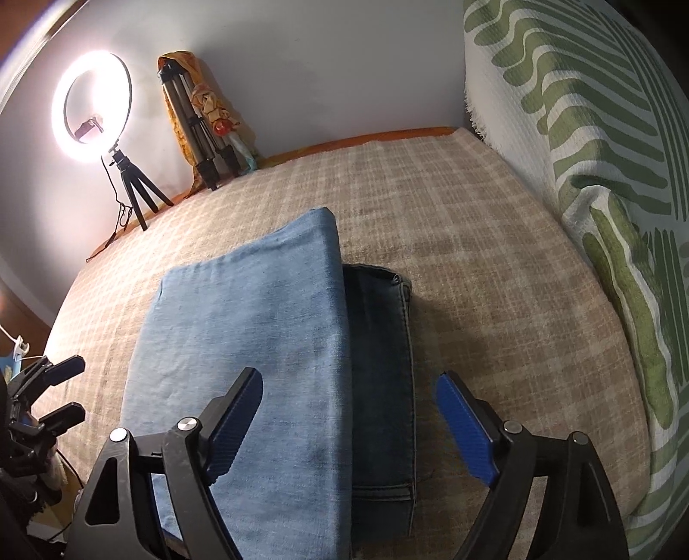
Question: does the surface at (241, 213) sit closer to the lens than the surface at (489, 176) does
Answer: No.

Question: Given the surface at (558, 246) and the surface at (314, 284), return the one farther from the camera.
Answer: The surface at (558, 246).

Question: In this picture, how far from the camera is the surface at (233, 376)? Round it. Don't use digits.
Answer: Fifteen centimetres.

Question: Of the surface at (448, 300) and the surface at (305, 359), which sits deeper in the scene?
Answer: The surface at (448, 300).

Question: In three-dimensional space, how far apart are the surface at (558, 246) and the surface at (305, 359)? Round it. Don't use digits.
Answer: Twenty-six centimetres.

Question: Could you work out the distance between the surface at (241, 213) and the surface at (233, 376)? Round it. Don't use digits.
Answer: Twenty-eight centimetres.

